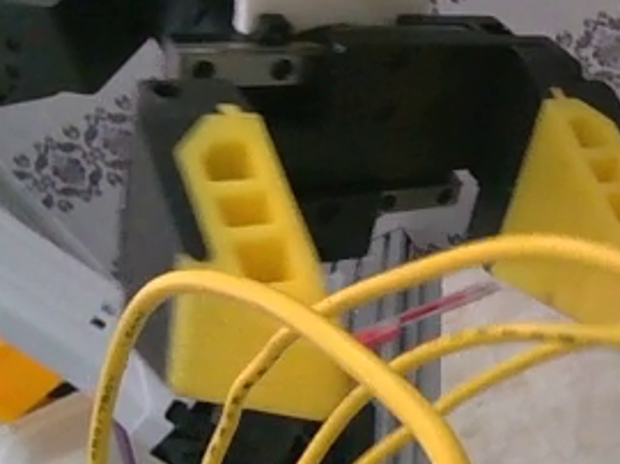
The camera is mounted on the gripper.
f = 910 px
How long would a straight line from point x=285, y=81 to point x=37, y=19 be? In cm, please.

about 11.7 cm

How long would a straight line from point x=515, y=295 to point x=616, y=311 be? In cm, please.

about 47.6 cm

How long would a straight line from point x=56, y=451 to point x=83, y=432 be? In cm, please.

about 3.4 cm

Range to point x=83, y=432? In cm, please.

about 92.1 cm

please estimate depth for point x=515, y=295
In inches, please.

about 26.5 in

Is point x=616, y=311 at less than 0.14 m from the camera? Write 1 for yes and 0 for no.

0

